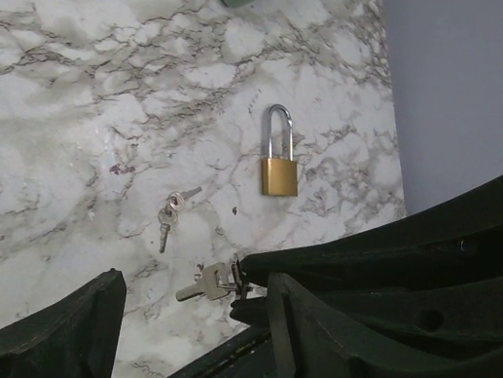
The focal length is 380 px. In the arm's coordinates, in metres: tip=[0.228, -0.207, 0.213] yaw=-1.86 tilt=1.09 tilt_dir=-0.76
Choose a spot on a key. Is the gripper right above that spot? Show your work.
Key: at (212, 283)
Going straight down, the gripper lands at: (36, 263)
Error right in the picture ≈ 0.027 m
Error up in the picture ≈ -0.003 m
Picture right, in the arm's axes = (cos(yaw), sin(yaw)) = (cos(-1.86), sin(-1.86)) = (-0.285, -0.958)
Picture up, in the arm's axes = (-sin(yaw), cos(yaw)) = (0.958, -0.285)
Move = error right × picture right + error up × picture up = 0.027 × (-0.285, -0.958) + (-0.003) × (0.958, -0.285) = (-0.011, -0.025) m
New position = tip + move = (0.228, -0.207) + (-0.011, -0.025) = (0.217, -0.232) m
Length of the move = √((-0.011)² + (-0.025)²) = 0.027 m
Lined up (within 0.02 m)? 0.027 ≥ 0.02, so no
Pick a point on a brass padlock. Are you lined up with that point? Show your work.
Brass padlock: at (279, 171)
Going straight down, the gripper lands at: (36, 263)
Error right in the picture ≈ 0.276 m
Error up in the picture ≈ 0.106 m
Picture right, in the arm's axes = (cos(yaw), sin(yaw)) = (cos(-1.86), sin(-1.86)) = (-0.285, -0.958)
Picture up, in the arm's axes = (-sin(yaw), cos(yaw)) = (0.958, -0.285)
Move = error right × picture right + error up × picture up = 0.276 × (-0.285, -0.958) + 0.106 × (0.958, -0.285) = (0.023, -0.295) m
New position = tip + move = (0.228, -0.207) + (0.023, -0.295) = (0.251, -0.502) m
Length of the move = √(0.023² + (-0.295)²) = 0.296 m
Lined up (within 0.02 m)? 0.296 ≥ 0.02, so no
